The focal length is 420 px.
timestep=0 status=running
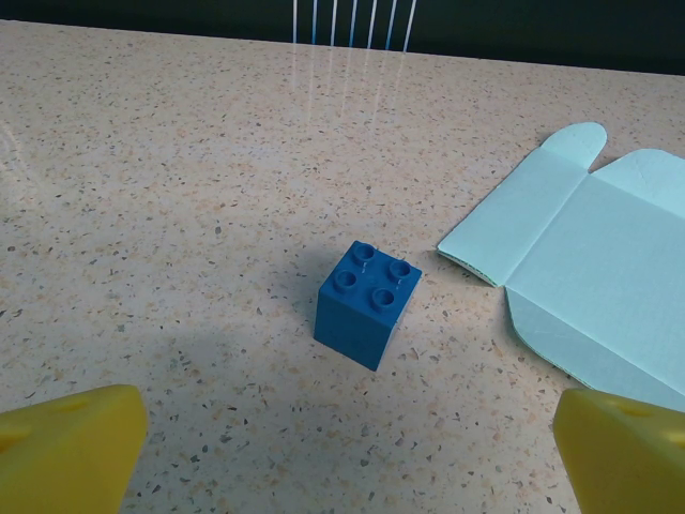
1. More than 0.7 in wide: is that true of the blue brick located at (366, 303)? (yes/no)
Yes.
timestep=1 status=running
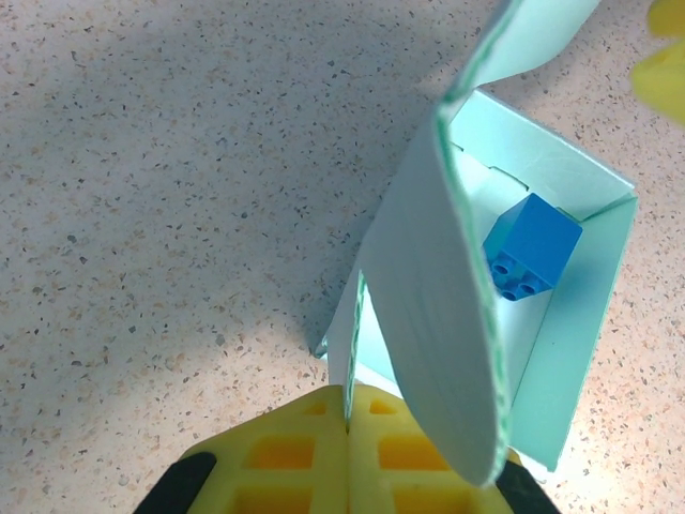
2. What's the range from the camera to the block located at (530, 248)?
7.8 in.
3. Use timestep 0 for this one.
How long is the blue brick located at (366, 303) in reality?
1.9 in.
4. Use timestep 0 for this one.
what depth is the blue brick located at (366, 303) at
6.3 in.
